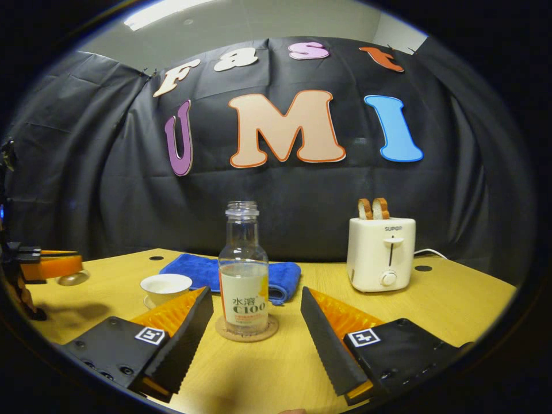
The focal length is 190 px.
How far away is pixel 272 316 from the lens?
26.7 centimetres

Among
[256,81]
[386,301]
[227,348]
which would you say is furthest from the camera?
[256,81]

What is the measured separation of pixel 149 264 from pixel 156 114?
2.778ft

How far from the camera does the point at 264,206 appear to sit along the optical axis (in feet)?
1.99

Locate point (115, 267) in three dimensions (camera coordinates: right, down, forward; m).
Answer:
(-0.501, 0.215, 0.383)

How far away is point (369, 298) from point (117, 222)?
98.5 centimetres

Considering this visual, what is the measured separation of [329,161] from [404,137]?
0.32 metres

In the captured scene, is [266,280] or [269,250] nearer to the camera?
[266,280]

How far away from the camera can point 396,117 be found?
0.49 meters

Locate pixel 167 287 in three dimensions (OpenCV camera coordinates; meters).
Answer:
(-0.182, 0.154, 0.243)

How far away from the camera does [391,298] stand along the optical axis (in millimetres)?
285

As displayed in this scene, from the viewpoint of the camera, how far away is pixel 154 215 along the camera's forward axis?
697mm

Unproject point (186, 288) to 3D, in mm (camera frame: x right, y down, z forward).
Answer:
(-144, 151, 245)

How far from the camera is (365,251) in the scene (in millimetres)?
334

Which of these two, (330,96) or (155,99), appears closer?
(330,96)

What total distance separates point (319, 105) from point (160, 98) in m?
0.86

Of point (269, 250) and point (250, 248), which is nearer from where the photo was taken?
point (250, 248)

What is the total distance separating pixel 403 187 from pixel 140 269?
87.5cm

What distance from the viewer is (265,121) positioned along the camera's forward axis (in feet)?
1.92

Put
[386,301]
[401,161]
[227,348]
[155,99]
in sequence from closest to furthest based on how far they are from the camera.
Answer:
[227,348]
[386,301]
[401,161]
[155,99]

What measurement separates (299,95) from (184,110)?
1.571 feet

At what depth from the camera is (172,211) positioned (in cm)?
67.4

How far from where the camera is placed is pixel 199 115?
0.64 m
